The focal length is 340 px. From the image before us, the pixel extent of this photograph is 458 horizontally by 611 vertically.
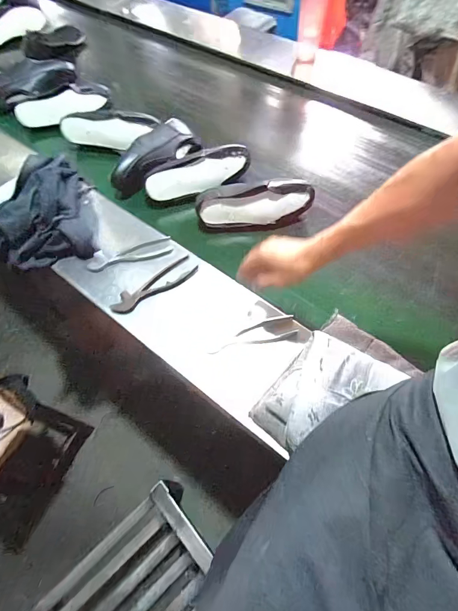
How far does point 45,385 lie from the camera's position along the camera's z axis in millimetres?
1365

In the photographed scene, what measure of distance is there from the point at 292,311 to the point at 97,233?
19.91 inches

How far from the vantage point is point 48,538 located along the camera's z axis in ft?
3.624

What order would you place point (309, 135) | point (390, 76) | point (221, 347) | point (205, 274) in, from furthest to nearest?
point (390, 76) → point (309, 135) → point (205, 274) → point (221, 347)

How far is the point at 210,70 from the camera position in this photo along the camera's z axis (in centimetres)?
127.8

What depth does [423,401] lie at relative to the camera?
1.347 feet

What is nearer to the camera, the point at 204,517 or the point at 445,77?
the point at 204,517

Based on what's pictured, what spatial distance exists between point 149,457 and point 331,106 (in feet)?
4.536

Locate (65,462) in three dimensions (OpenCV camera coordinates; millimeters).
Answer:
(-573, 551, 1220)

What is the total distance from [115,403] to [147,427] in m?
0.174

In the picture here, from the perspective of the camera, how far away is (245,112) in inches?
45.13

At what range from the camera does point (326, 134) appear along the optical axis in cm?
103.3

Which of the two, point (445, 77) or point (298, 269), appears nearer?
point (298, 269)

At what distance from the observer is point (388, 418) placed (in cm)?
41.6

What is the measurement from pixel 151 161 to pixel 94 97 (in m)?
0.367

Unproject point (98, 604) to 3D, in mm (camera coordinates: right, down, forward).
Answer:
(-328, 756, 868)

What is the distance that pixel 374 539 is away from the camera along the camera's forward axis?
35.9 centimetres

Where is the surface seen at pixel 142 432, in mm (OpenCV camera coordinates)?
(-333, 497, 1340)

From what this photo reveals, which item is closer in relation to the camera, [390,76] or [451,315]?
[451,315]

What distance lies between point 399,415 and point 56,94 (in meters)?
1.235

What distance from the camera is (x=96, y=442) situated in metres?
1.277

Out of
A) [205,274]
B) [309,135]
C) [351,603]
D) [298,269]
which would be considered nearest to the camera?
[351,603]

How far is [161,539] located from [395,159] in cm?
124.5
